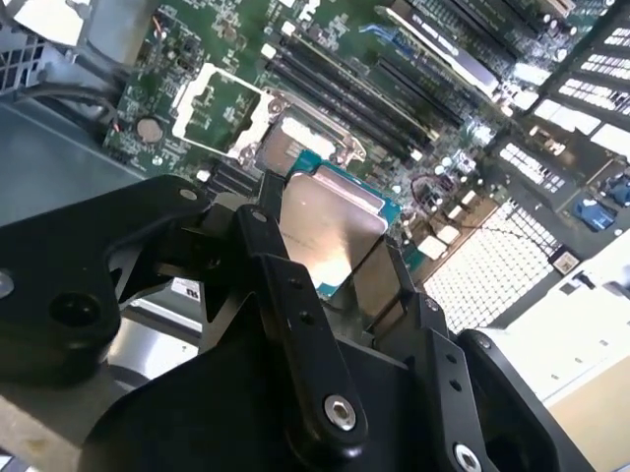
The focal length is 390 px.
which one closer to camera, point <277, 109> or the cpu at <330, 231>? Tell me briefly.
The cpu at <330, 231> sits closer.
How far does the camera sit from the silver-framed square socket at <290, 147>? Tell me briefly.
13.3 in, roughly.
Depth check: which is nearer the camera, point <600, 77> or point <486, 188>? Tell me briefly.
That's point <600, 77>.
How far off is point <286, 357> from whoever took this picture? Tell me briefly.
Maybe 2.7 in.
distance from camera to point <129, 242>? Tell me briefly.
Roughly 3.2 in from the viewpoint.
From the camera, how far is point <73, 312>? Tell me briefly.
Depth: 2.5 in.
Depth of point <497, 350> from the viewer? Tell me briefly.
The camera is 4.4 in from point <497, 350>.
